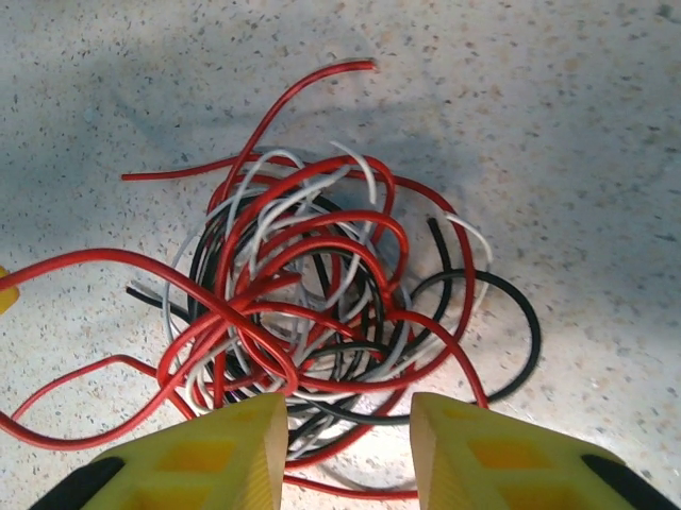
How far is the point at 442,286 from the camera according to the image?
0.508 ft

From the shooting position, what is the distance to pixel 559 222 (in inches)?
5.45

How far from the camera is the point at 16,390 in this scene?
260 mm

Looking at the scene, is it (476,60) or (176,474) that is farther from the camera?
(476,60)

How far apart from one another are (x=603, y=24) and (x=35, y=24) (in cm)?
28.4

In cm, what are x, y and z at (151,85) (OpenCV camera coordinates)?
(-9.4, -8.6, 20.4)

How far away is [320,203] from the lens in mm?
162

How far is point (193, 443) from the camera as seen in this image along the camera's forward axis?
0.072 metres

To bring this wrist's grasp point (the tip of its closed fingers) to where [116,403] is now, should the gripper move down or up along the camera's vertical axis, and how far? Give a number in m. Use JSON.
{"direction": "down", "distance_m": 0.044}

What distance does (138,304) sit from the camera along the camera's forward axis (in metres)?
0.215

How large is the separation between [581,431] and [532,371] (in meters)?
0.026

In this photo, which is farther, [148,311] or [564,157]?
[148,311]

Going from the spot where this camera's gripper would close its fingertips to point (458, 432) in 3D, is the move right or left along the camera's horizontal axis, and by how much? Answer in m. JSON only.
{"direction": "right", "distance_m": 0.019}

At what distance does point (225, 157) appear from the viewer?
18.9cm

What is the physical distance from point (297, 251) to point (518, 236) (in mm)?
76

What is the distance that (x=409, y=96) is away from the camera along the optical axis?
0.511ft

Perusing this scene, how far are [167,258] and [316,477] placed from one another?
0.407 feet

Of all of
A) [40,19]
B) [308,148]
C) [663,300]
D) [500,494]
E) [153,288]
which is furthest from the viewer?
[40,19]

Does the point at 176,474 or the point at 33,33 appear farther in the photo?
the point at 33,33

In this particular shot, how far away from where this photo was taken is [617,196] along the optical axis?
0.132 meters

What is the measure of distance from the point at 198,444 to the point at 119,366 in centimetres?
17.9

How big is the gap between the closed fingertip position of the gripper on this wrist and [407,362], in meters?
0.065

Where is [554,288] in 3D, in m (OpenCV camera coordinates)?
(0.072, 0.010, 0.140)

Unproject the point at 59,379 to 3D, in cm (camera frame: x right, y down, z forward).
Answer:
(-16.4, 7.0, 23.9)

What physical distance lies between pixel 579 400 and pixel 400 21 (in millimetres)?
149

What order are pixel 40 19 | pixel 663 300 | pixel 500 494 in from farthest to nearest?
pixel 40 19, pixel 663 300, pixel 500 494

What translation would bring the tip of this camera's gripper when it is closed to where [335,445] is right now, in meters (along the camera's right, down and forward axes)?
(-0.004, 0.041, 0.074)
